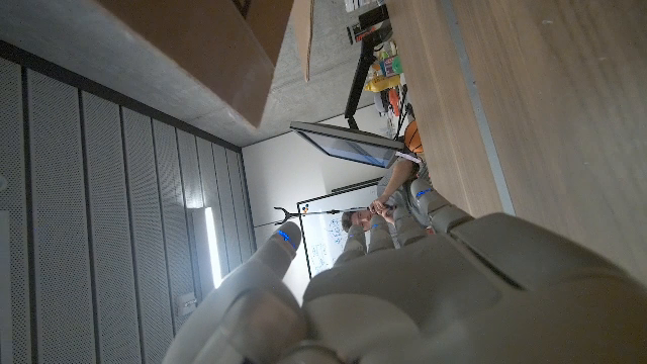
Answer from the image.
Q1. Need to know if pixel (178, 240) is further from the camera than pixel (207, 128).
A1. No.

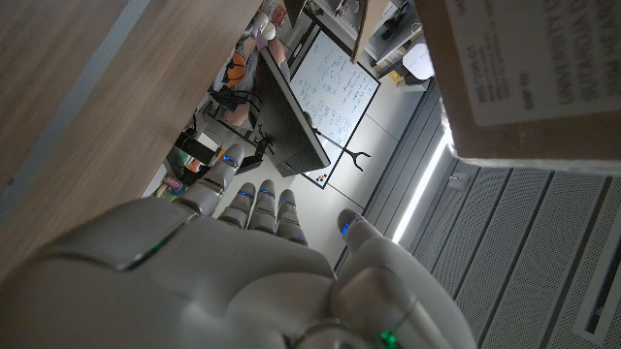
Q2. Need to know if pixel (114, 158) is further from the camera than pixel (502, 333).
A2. No.

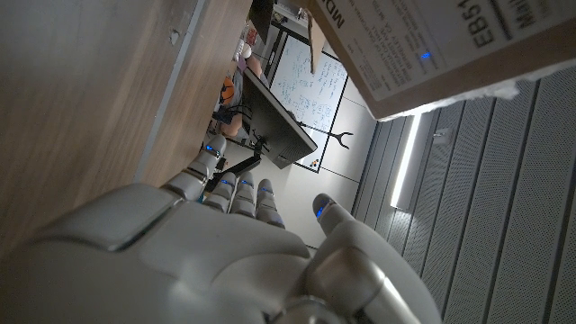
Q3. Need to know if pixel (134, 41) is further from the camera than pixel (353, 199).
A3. No.

